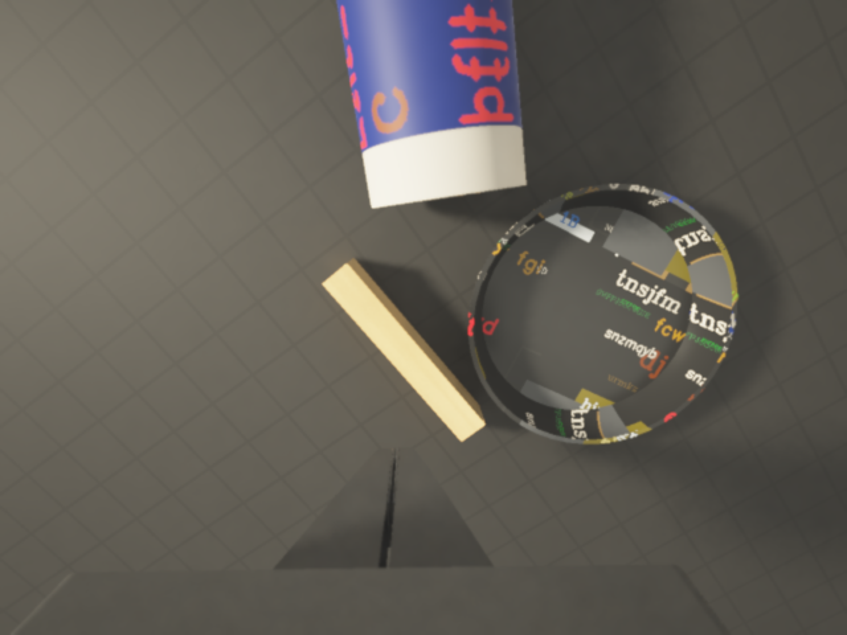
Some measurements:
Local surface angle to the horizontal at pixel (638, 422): 75°
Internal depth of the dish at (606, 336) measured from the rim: 0.014 metres
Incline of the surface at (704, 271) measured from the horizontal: 65°
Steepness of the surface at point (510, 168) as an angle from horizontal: 45°
